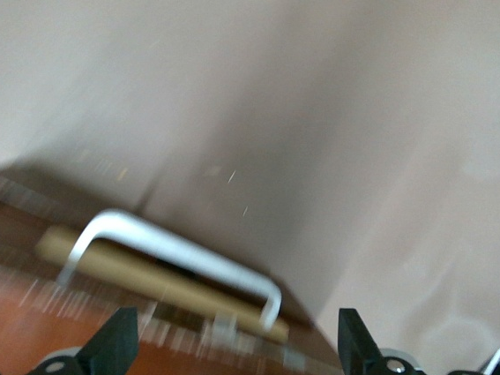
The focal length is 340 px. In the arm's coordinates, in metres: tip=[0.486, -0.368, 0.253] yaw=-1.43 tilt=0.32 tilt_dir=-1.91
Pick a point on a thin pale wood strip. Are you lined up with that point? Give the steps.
Thin pale wood strip: pixel (152, 276)
Where the gripper would land: (189, 192)
Gap right in the image ≈ -0.042 m
Gap up in the image ≈ -0.018 m
Image right, in the arm's axes = (cos(yaw), sin(yaw)) = (cos(-1.43), sin(-1.43)) = (0.140, -0.990)
Image up, in the arm's axes = (-sin(yaw), cos(yaw)) = (0.990, 0.140)
Move = gap right * image right + gap up * image up = -0.042 * (0.140, -0.990) + (-0.018) * (0.990, 0.140) = (-0.024, 0.039) m
New position = tip + move = (0.486, -0.368) + (-0.024, 0.039) = (0.462, -0.329) m
Distance to move = sqrt((-0.024)^2 + 0.039^2) = 0.046 m
Lined up (within 0.02 m)? 0.046 >= 0.02, so no
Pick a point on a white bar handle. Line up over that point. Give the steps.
White bar handle: pixel (182, 252)
Where the gripper would land: (189, 192)
Gap right in the image ≈ -0.019 m
Gap up in the image ≈ -0.014 m
Image right, in the arm's axes = (cos(yaw), sin(yaw)) = (cos(-1.43), sin(-1.43)) = (0.140, -0.990)
Image up, in the arm's axes = (-sin(yaw), cos(yaw)) = (0.990, 0.140)
Move = gap right * image right + gap up * image up = -0.019 * (0.140, -0.990) + (-0.014) * (0.990, 0.140) = (-0.017, 0.017) m
New position = tip + move = (0.486, -0.368) + (-0.017, 0.017) = (0.469, -0.351) m
Distance to move = sqrt((-0.017)^2 + 0.017^2) = 0.024 m
Lined up already (within 0.02 m)? 0.024 >= 0.02, so no
